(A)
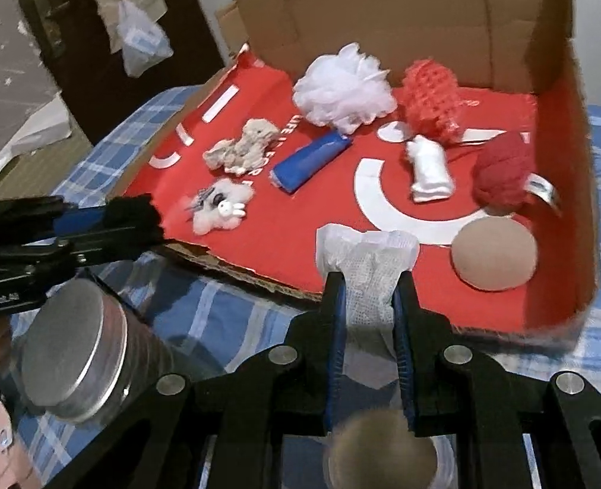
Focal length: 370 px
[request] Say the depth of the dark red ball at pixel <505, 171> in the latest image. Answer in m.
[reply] about 0.204 meters
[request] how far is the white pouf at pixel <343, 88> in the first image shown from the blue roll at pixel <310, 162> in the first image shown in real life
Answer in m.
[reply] about 0.069 meters
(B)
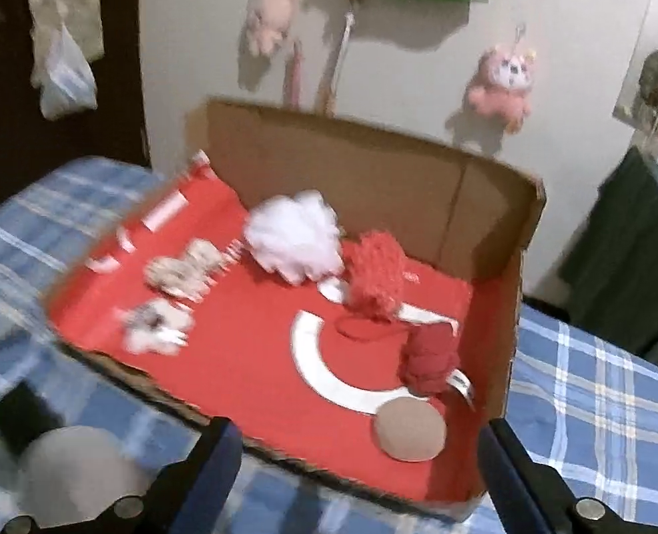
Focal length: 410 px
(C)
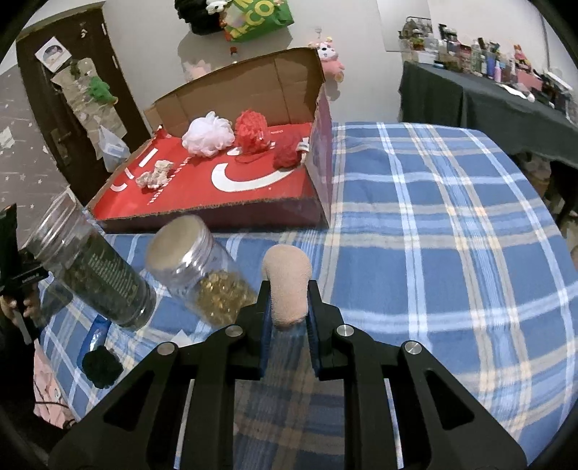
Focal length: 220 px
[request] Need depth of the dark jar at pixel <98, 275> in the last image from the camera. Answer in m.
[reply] about 0.120 meters
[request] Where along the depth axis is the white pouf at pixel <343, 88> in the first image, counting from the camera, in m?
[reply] about 0.290 meters
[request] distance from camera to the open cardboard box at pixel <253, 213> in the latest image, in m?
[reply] about 0.181 meters
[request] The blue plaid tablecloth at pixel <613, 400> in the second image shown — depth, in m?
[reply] about 0.314 meters
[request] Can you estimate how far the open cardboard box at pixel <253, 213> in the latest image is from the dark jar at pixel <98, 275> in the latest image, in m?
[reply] about 0.138 meters
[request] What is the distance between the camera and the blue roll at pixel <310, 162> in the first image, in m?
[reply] about 0.301 meters
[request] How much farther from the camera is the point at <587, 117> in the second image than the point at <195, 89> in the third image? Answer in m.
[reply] 0.649 meters
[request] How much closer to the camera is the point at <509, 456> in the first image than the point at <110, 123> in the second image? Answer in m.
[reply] 1.436 meters
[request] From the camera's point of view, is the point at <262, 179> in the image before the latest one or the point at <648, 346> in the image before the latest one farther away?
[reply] the point at <648, 346> in the image before the latest one
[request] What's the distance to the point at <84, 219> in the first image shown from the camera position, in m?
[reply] about 0.194 meters
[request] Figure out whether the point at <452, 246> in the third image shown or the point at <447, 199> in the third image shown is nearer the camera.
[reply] the point at <452, 246> in the third image shown
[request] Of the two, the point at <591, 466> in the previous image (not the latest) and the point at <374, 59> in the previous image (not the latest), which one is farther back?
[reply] the point at <374, 59> in the previous image (not the latest)
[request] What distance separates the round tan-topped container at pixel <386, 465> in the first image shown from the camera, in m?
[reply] about 0.100 meters
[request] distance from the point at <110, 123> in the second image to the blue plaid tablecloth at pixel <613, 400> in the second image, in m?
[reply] about 1.826 meters
